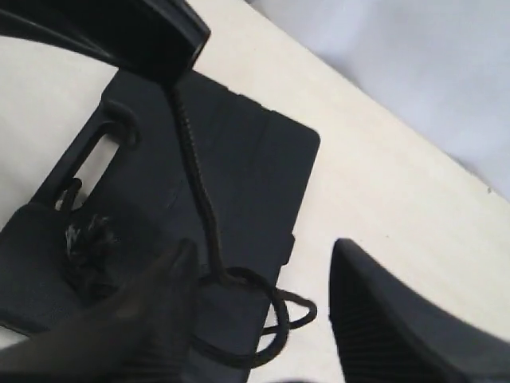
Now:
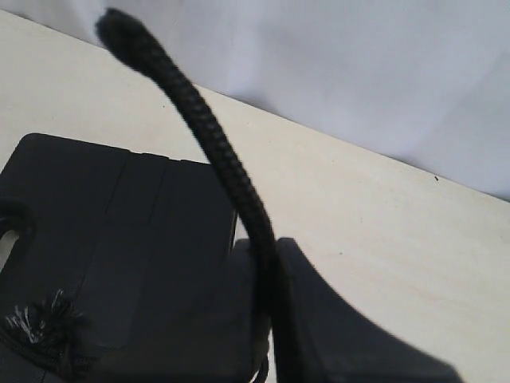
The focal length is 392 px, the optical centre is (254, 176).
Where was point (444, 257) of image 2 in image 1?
[476, 263]
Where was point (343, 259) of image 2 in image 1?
[388, 241]
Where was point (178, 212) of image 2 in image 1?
[263, 159]
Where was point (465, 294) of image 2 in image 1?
[486, 301]
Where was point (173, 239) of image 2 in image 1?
[256, 183]
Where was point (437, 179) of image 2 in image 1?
[489, 191]
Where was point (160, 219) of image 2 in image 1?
[247, 162]
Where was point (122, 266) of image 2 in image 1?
[209, 194]
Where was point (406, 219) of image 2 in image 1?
[452, 220]
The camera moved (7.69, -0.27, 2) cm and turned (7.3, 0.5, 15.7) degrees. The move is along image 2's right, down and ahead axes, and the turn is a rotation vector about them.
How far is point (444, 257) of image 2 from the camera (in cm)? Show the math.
Same point in image 1: (476, 263)
Lens distortion: small
With the camera's turn undone = (476, 263) rotated by (-7.3, -0.5, -15.7) degrees = (500, 250)
Shift in x = 500 - 444 = 56 px
Pixels from centre = 500 - 254 = 246 px
Depth = (focal length * move right - pixels from centre * move ahead) / shift = (392 * 7.69 - 246 * 2) / 56 = (3014.48 - 492) / 56 = 2522.48 / 56 = 45.0 cm
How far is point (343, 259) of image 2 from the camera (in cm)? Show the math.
Same point in image 1: (388, 241)
Lens distortion: small
With the camera's turn undone = (388, 241) rotated by (-7.3, -0.5, -15.7) degrees = (407, 253)
Shift in x = 407 - 343 = 64 px
Pixels from centre = 407 - 254 = 153 px
Depth = (focal length * move right - pixels from centre * move ahead) / shift = (392 * 7.69 - 153 * 2) / 64 = (3014.48 - 306) / 64 = 2708.48 / 64 = 42.3 cm
